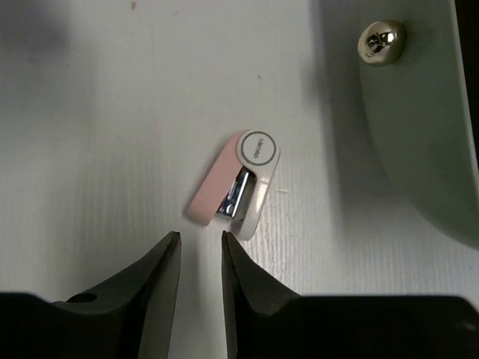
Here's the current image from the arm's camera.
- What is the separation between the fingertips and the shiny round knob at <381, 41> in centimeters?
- Around 13.5 centimeters, I'd say.
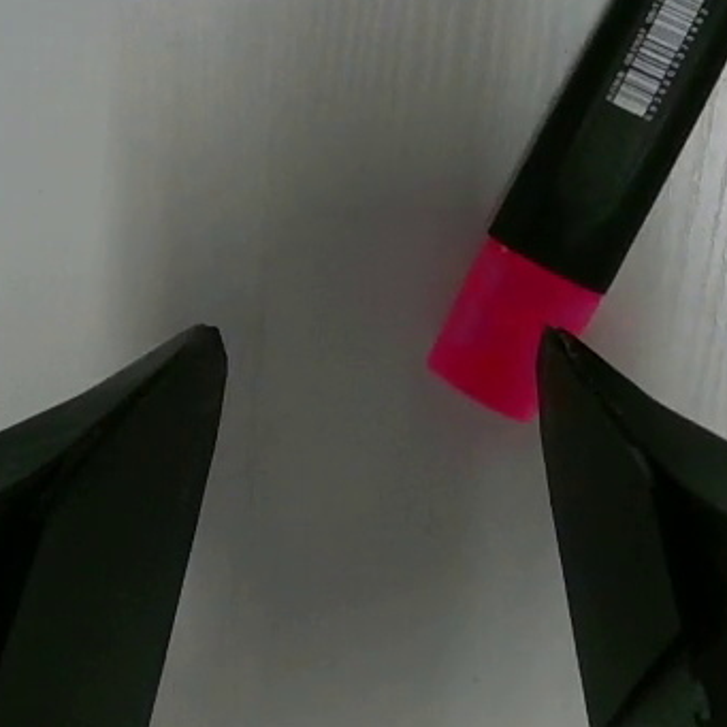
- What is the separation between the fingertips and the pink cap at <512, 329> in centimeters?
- Around 3.3 centimeters, I'd say.
